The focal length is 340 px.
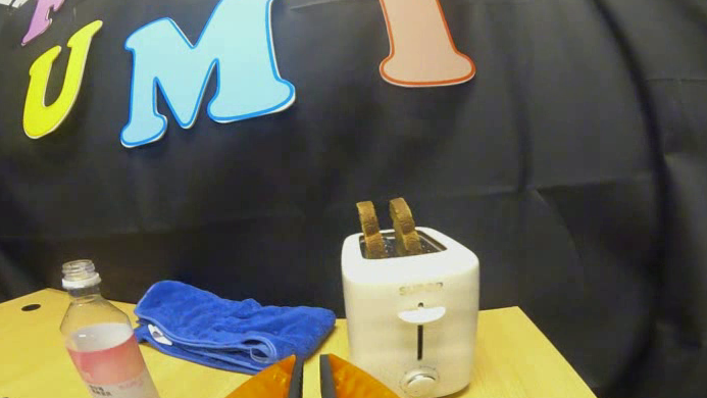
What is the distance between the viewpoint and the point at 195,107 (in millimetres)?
464

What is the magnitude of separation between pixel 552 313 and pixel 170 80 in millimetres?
767

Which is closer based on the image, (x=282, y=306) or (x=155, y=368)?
(x=155, y=368)

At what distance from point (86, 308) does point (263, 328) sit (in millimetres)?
285

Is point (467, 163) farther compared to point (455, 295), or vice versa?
point (467, 163)

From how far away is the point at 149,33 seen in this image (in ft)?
1.554

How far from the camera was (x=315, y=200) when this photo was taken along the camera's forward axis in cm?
47.7

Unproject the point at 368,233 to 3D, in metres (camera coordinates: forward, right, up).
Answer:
(0.327, 0.016, -0.039)

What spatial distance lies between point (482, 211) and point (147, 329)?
536mm

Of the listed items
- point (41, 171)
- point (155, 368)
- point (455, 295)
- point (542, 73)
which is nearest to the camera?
point (455, 295)

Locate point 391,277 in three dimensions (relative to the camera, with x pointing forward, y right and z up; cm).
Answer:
(24.2, 3.0, -6.7)

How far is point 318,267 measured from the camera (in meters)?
0.486

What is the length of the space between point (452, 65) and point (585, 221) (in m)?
0.331

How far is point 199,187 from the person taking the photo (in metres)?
0.477

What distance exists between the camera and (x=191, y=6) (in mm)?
472

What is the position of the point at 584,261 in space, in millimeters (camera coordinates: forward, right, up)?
(394, 351, -97)

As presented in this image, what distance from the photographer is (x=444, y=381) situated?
24.3 centimetres

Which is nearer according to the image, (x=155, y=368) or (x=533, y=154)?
(x=155, y=368)

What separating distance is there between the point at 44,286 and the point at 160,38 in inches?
28.83

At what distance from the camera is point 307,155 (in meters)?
0.471

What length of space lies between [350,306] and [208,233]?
327 mm

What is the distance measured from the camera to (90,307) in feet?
0.487

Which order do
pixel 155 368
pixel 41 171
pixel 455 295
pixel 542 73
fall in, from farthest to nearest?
pixel 41 171 > pixel 542 73 > pixel 155 368 > pixel 455 295
